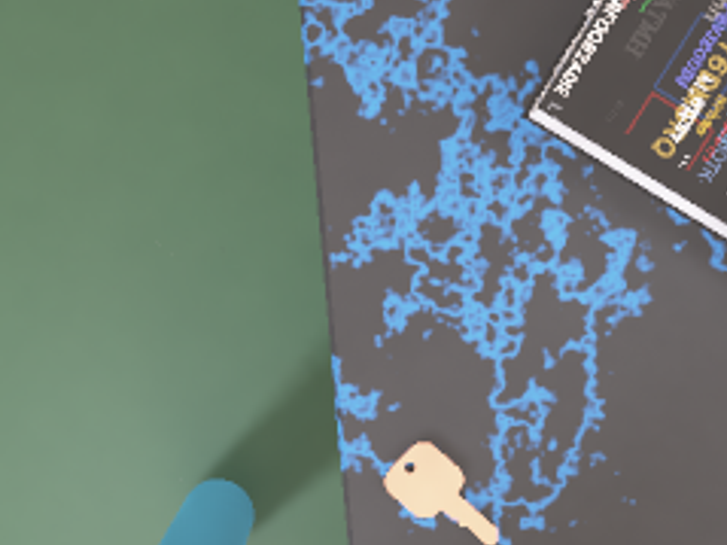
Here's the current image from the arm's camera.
How far does the key seen at (436, 488) lie from the point of view of this shot?
A: 371 mm
B: 114 mm
C: 206 mm
A: 371 mm
What's the distance from my viewpoint to the spot at pixel (372, 342)?
A: 208 mm
B: 370 mm
B: 370 mm
If you stretched a string from the key seen at (436, 488) straight to the spot at pixel (509, 397), how long would it be?
A: 23 mm
B: 41 mm
B: 41 mm
Camera distance of the spot at pixel (509, 397)?
A: 164 mm
B: 247 mm
C: 560 mm
D: 372 mm
D: 372 mm
Less than 200 mm between the lens and the spot at pixel (564, 537)?
A: No
B: Yes
A: No
